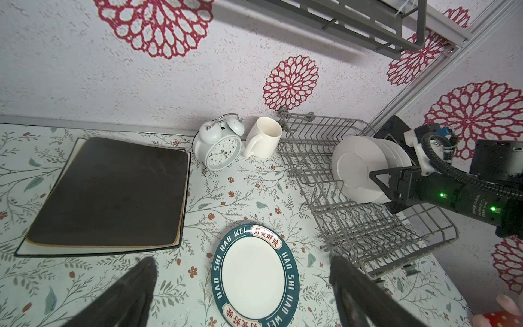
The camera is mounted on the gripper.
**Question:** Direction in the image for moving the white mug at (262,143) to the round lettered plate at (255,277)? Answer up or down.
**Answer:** down

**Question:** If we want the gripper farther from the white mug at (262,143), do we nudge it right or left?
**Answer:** left

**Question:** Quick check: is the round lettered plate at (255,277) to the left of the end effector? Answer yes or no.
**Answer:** no

